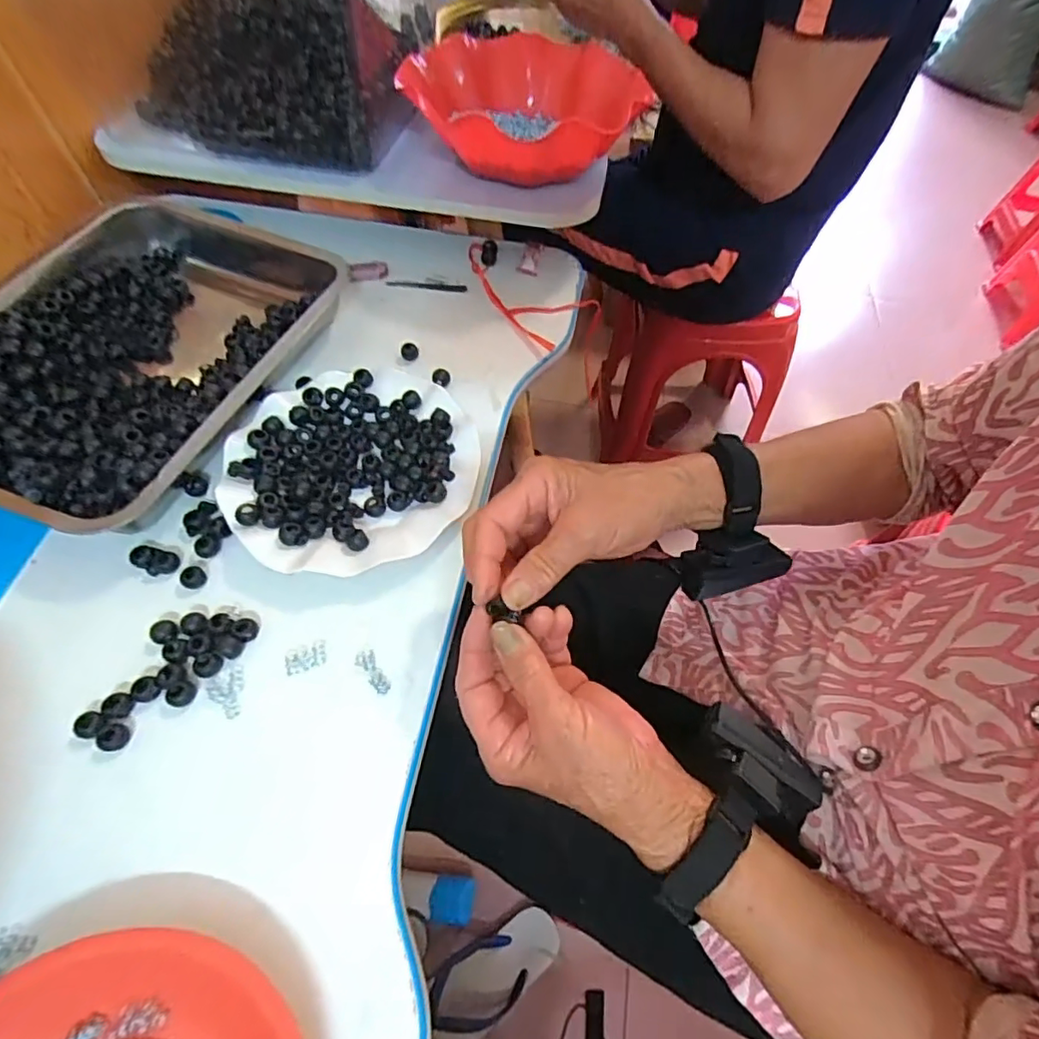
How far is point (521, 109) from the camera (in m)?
0.514
